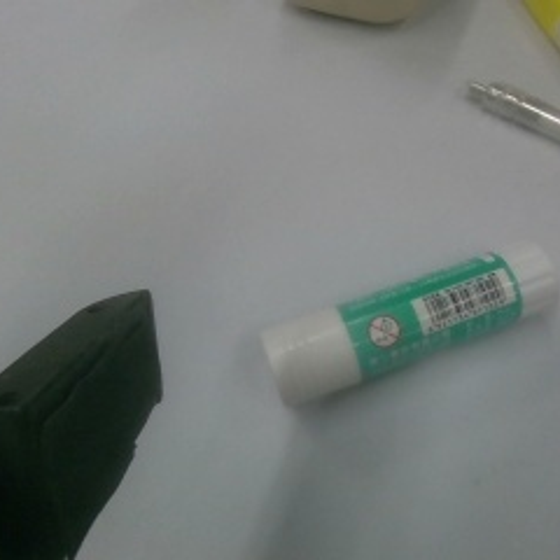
Question: How far away from the viewer does the green glue stick sit, in cm? Roughly is fine.
Answer: 15

Question: need width of the green glue stick
Use cm. Roughly is fine.
Answer: 2

Question: Before I go further, how long is the green glue stick, in cm? Roughly is fine.
Answer: 9

